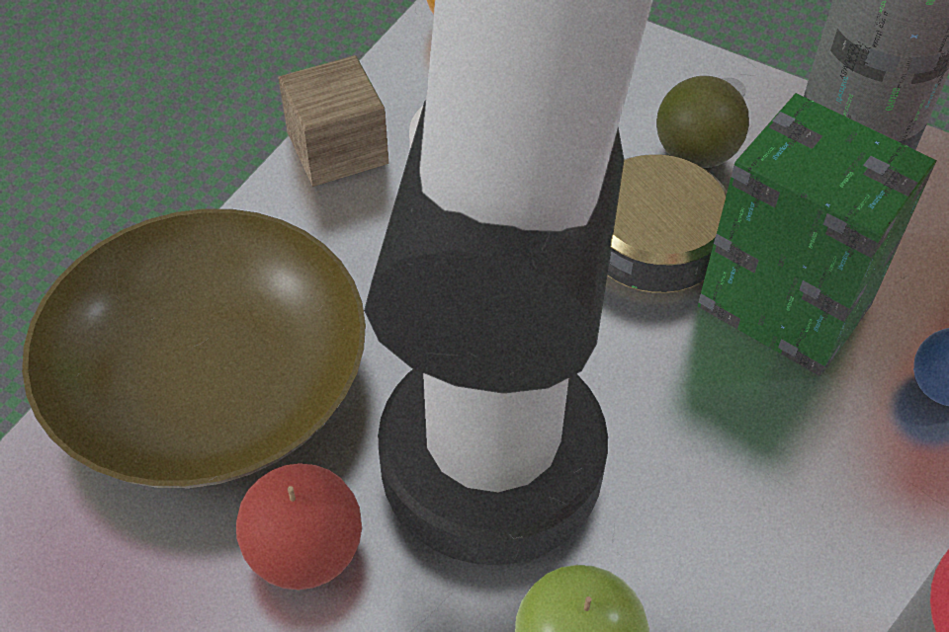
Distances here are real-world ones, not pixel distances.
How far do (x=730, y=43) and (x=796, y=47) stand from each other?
0.391 ft

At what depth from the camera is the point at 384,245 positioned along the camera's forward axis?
452 mm

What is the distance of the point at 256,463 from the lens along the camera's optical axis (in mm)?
590

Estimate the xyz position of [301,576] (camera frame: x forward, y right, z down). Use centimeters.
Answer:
(56.3, -8.0, 12.1)

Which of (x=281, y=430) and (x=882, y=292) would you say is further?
(x=882, y=292)

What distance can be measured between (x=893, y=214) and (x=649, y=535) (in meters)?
0.20

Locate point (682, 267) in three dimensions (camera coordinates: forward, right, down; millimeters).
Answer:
(682, 118, -28)

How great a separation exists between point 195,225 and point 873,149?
37.1 centimetres

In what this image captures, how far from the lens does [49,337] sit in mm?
647

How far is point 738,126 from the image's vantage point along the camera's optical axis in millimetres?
728

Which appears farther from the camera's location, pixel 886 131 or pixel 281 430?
pixel 886 131

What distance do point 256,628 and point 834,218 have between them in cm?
34.3

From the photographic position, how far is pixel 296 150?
76.8 cm

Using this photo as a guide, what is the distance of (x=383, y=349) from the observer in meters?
0.68

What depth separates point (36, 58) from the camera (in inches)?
84.90

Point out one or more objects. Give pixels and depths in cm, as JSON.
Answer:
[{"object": "bowl", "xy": [194, 348], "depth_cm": 67.5}, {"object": "box", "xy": [811, 230], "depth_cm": 60.0}]

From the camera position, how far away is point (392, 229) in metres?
0.45

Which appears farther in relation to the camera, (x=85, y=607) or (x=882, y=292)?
(x=882, y=292)
